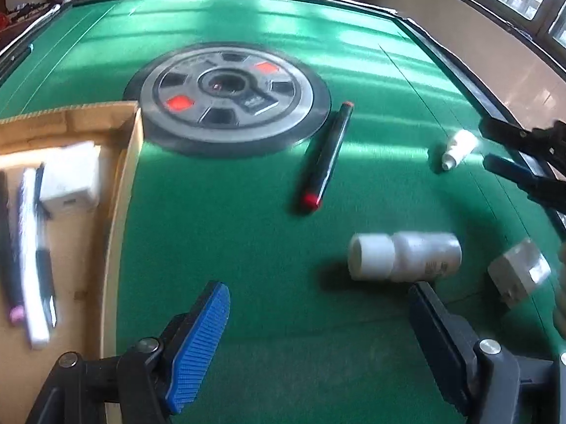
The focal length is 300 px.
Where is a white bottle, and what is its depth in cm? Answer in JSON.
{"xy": [406, 256], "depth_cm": 18.8}
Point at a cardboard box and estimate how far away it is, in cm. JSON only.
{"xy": [87, 292], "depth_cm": 14.1}
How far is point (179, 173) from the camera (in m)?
0.219
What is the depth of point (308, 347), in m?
0.168
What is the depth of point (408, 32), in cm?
59.6
